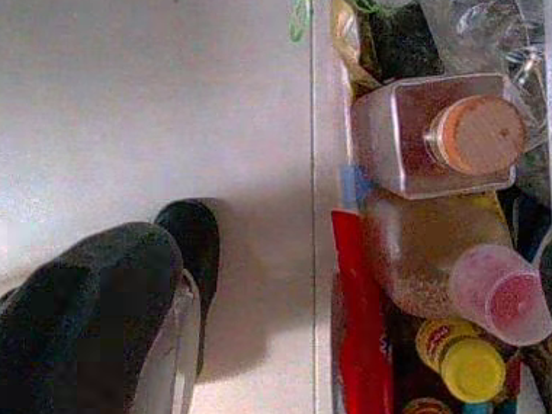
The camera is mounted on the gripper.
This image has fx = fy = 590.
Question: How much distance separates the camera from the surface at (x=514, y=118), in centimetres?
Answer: About 24cm.

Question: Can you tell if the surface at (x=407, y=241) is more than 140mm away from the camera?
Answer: Yep.

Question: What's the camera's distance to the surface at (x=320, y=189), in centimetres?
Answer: About 63cm.

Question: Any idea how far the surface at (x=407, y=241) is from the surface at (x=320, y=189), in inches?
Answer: About 12in.

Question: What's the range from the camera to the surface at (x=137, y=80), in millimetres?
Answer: About 600mm.

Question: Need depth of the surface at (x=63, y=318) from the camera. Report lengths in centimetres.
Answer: About 7cm.

